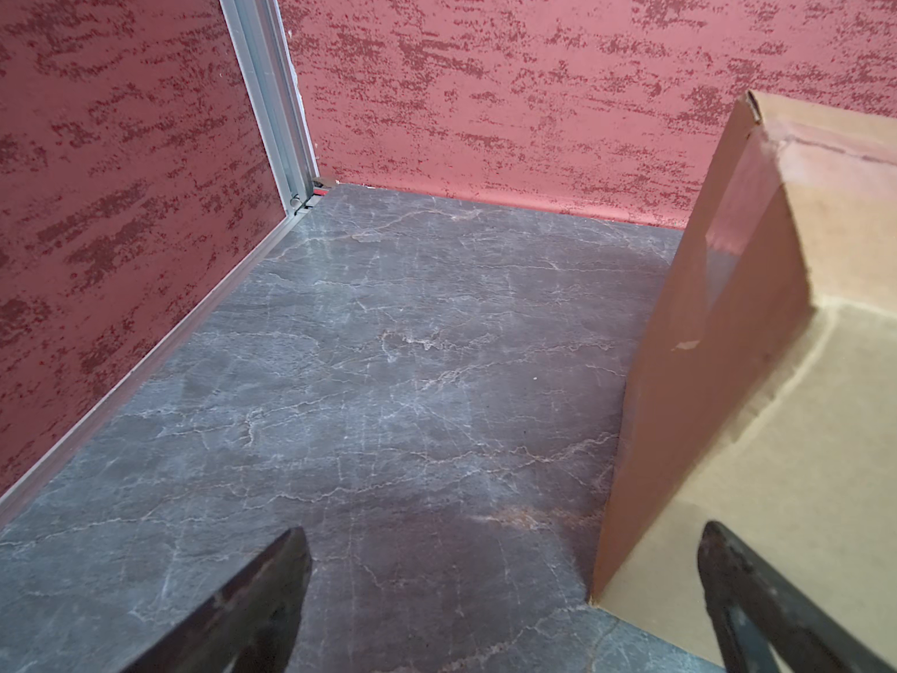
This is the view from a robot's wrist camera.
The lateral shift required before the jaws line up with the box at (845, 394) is 6.1 cm right.
